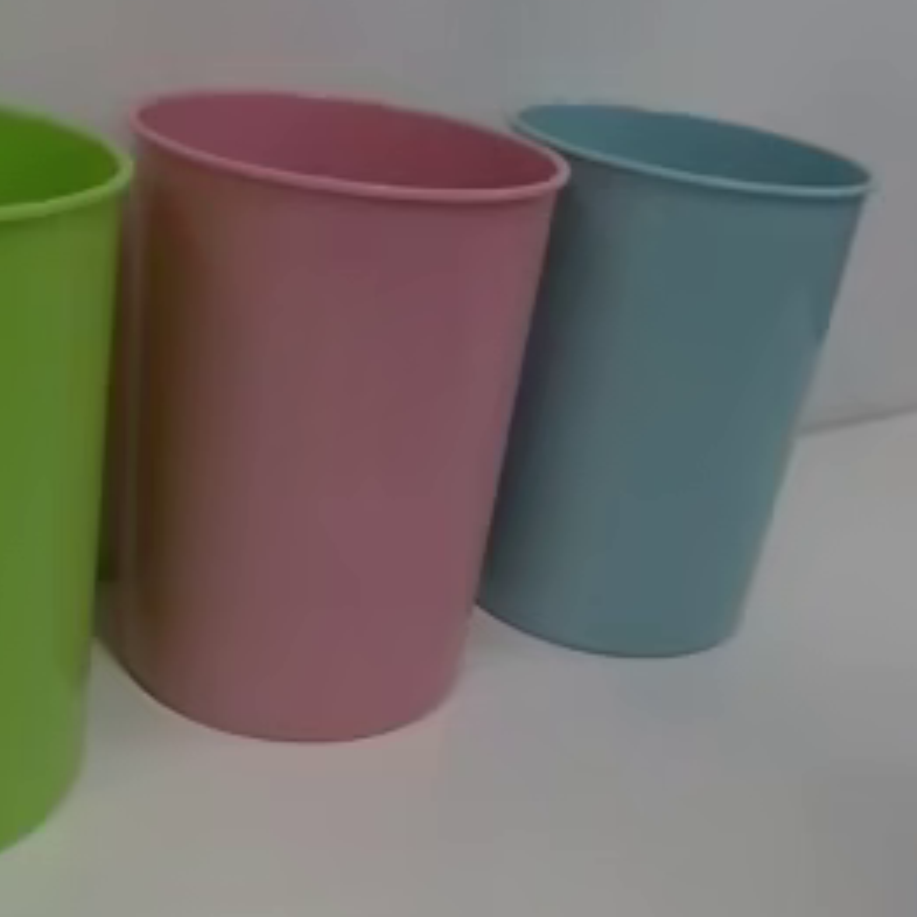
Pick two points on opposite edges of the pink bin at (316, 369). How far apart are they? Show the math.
Actual size ≈ 26.4 cm
Opposite edges: (299, 736), (355, 101)
Size in the image = √((355 − 299)² + (736 − 101)²) = 637 px
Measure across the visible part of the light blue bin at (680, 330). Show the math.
Actual size ≈ 26.5 cm
Opposite edges: (654, 653), (697, 115)
Size in the image = √((697 − 654)² + (653 − 115)²) = 540 px
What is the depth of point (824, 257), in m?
0.58
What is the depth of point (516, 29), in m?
0.65
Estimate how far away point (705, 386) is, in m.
0.58
